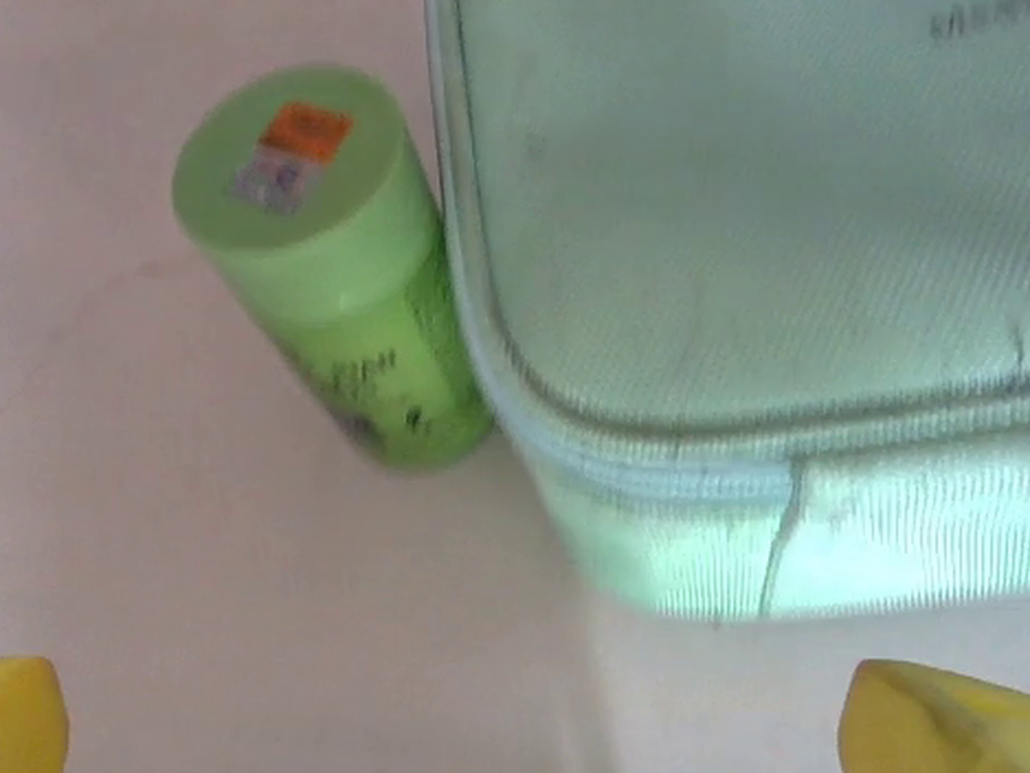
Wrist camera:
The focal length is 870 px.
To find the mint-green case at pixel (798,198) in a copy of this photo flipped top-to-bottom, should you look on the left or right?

right

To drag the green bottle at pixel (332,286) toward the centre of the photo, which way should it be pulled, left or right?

right

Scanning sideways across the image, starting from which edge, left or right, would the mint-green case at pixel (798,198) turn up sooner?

right

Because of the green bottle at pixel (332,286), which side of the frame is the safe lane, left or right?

right

